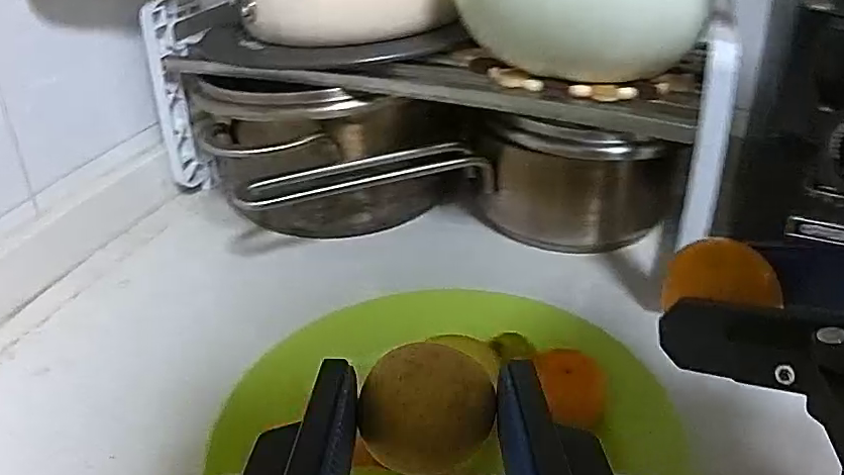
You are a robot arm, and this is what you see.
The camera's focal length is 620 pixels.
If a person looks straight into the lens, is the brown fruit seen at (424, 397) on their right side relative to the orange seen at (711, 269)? Yes
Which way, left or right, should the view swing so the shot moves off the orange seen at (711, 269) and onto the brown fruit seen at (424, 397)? Left
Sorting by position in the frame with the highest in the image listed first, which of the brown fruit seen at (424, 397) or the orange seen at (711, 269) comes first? The orange
